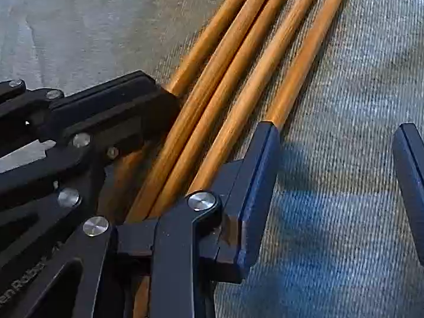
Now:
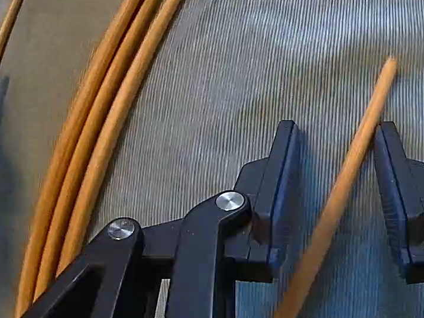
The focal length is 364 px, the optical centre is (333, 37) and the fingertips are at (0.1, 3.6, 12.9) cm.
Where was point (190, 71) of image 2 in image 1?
[342, 28]
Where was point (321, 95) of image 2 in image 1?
out of view
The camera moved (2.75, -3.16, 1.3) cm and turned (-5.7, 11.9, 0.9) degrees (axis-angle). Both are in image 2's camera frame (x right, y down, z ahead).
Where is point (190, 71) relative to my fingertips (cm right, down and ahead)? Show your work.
Same point in image 1: (342, 28)
Lens distortion: large, but it has little effect on this depth
Without the rotation = (342, 28) rotated by (5.7, -11.9, -0.9) degrees = (265, -9)
Parallax in y = -9 - 71 = -80 px
Pixels from centre = -9 - 37 = -46 px
Depth = (focal length × move down - pixels from centre × move ahead) / parallax = (364 × (-3.16) - (-46) × 1.3) / (-80) = (-1150.24 - (-59.8)) / (-80) = -1090.44 / (-80) = 13.6 cm
Right of the camera ≈ -5.7 cm
Down from the camera ≈ 1.3 cm
From the fingertips = (right, down, depth) - fingertips = (-5.7, 1.3, 13.6) - (0.1, 3.6, 12.9) = (-5.8, -2.3, 0.7) cm
Between the fingers? no
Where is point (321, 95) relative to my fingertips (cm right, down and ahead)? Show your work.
Same point in image 1: out of view, so can't triangulate
Depth by eye ≈ 13.4 cm
Right of the camera = (x - centre x) × depth / focal length = (321 - 333) × 13.4 / 364 = -0.4 cm
Down from the camera = (y - centre y) × depth / focal length = (95 - 37) × 13.4 / 364 = 2.1 cm
From the fingertips = (right, down, depth) - fingertips = (-0.4, 2.1, 13.4) - (0.1, 3.6, 12.9) = (-0.5, -1.5, 0.5) cm
Between the fingers? maybe
